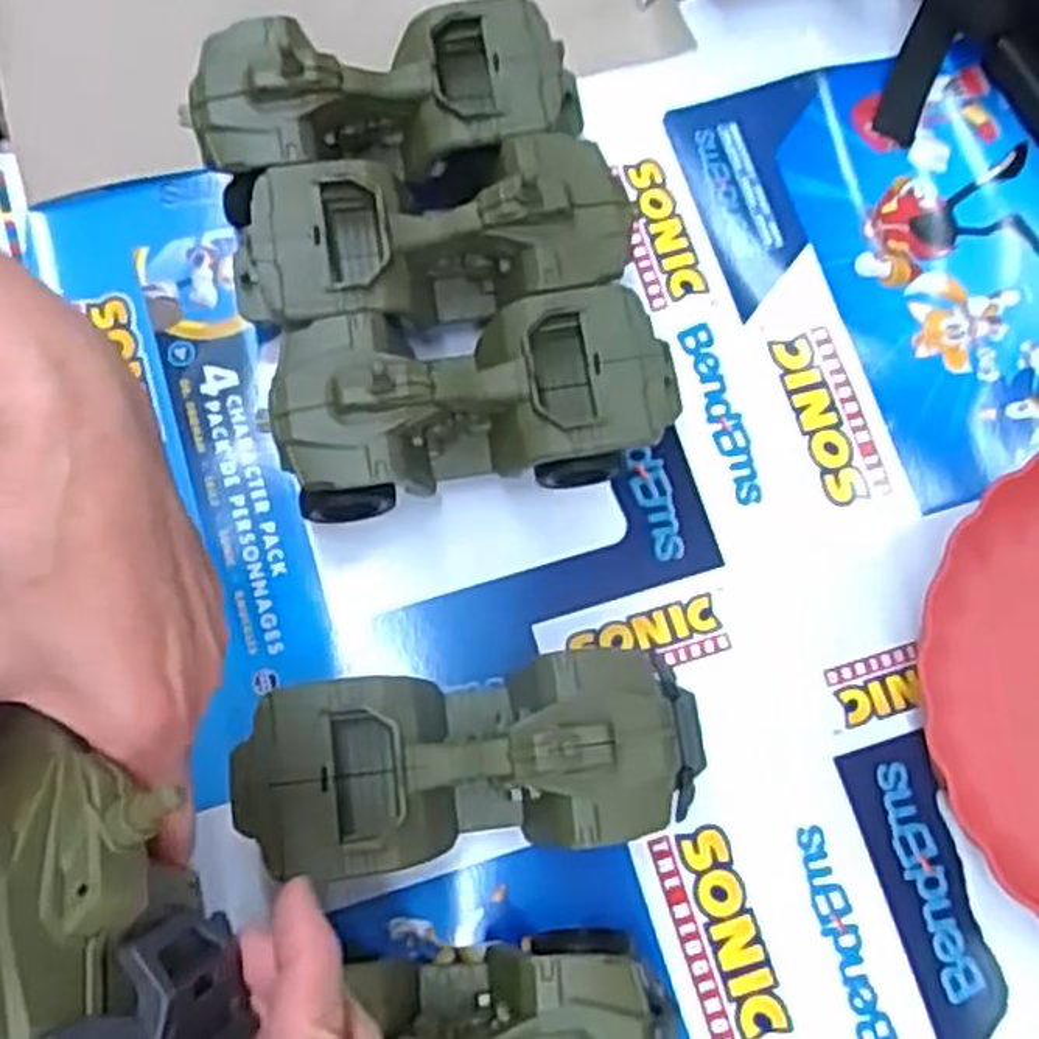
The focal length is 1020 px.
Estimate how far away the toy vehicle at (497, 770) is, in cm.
44.6
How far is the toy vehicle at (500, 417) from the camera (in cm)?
48.2
